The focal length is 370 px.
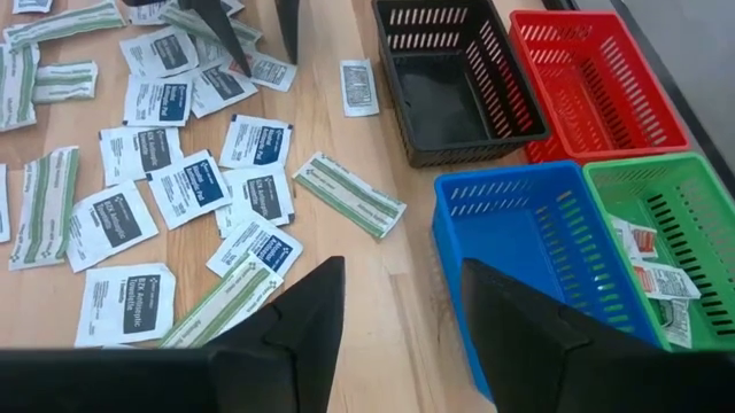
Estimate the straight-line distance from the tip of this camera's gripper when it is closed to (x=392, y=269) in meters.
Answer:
0.172

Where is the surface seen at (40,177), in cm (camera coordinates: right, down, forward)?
(-23.6, -2.2, 26.7)

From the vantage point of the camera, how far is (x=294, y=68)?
0.343 m

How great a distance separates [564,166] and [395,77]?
141 millimetres

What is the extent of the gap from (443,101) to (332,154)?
0.121 m

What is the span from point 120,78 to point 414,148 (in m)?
0.255

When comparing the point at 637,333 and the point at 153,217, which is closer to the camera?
the point at 637,333

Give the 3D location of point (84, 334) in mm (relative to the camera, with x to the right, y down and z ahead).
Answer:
(-178, 80, 233)

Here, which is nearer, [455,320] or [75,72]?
[455,320]

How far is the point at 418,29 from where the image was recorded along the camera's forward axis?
34.6 centimetres

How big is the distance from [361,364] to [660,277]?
244mm

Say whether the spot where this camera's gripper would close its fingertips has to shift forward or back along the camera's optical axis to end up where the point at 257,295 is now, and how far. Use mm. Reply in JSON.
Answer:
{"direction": "forward", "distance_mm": 147}

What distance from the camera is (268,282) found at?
260mm

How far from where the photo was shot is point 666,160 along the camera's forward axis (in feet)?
0.931

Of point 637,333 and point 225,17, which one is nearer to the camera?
point 637,333

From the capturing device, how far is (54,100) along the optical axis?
296 millimetres

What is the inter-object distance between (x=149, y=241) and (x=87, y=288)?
4.6cm

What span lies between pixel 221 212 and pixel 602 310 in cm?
28.0

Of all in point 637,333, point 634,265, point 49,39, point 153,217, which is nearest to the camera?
point 637,333

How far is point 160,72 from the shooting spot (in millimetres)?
318

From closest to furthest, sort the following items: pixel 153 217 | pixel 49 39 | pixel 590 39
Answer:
pixel 153 217 → pixel 49 39 → pixel 590 39

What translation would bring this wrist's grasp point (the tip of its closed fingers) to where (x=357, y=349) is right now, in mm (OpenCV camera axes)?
(-17, 77, 144)

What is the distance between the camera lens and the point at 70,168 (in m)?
0.271

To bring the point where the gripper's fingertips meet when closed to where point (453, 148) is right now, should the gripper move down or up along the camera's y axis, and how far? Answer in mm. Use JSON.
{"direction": "up", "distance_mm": 62}

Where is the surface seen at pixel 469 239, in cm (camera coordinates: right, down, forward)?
(8.1, 2.5, 29.5)

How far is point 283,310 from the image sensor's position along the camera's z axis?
0.072 m

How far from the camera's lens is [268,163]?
29.9 cm
